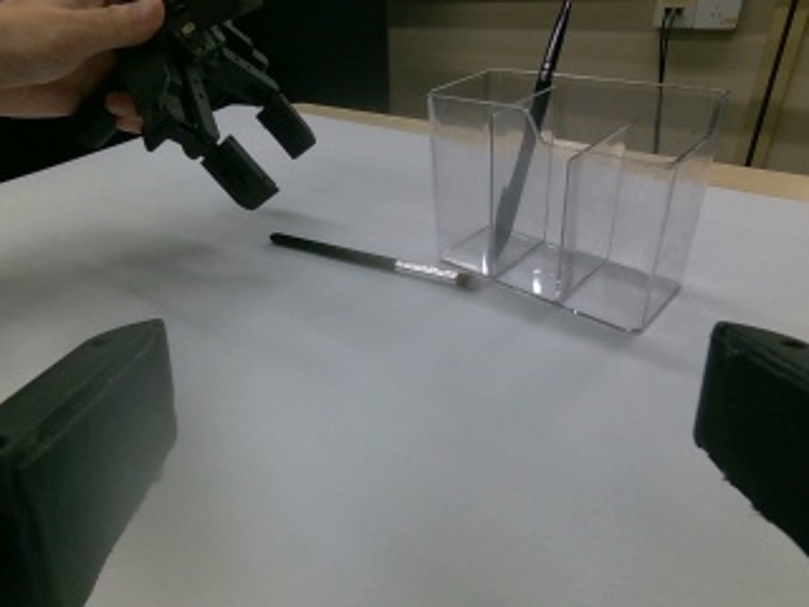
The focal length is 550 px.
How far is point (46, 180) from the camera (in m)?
0.536
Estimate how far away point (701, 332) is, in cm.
26.0
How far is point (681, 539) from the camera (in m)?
0.177
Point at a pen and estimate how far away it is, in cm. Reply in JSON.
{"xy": [370, 259], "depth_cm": 33.8}
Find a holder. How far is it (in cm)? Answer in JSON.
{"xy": [605, 183], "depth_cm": 23.5}
